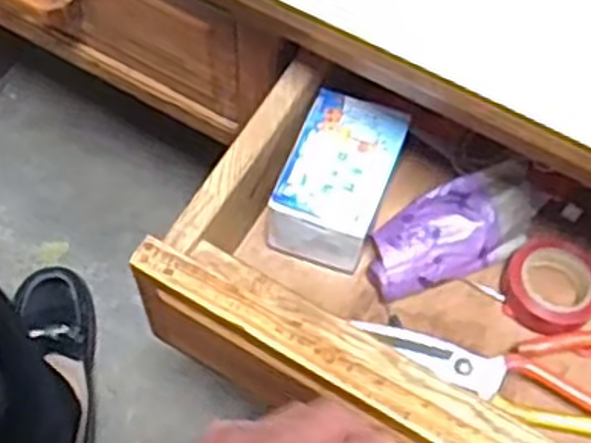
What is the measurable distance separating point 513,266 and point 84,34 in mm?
383

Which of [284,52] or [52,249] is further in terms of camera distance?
[52,249]

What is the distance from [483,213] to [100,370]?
0.465 meters

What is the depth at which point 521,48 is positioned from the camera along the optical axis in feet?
1.649

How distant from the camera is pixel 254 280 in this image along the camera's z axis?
532 mm

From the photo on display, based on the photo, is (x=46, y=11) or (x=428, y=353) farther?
(x=46, y=11)

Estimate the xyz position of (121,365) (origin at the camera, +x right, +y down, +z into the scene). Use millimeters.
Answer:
(-180, 149, 918)

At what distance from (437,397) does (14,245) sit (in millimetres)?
633

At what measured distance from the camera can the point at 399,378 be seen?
501 millimetres

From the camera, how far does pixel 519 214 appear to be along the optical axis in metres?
0.620

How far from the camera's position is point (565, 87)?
496 mm

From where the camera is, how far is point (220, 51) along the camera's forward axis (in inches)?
25.47

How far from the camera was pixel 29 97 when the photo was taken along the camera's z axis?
3.541 ft

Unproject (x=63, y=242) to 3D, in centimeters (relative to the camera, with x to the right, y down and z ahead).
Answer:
(-25.6, 2.3, 97.8)

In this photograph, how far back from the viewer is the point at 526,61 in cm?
50.1

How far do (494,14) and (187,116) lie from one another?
1.024ft

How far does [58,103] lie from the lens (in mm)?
1081

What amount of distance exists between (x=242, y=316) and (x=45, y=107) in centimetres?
65.7

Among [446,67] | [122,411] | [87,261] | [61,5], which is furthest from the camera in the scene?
[87,261]

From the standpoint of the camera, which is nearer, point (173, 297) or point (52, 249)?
point (173, 297)

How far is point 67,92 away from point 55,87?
0.054 feet

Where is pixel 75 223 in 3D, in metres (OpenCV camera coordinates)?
(-0.250, 0.003, 1.007)

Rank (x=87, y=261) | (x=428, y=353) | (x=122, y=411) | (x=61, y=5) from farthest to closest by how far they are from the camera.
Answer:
(x=87, y=261)
(x=122, y=411)
(x=61, y=5)
(x=428, y=353)
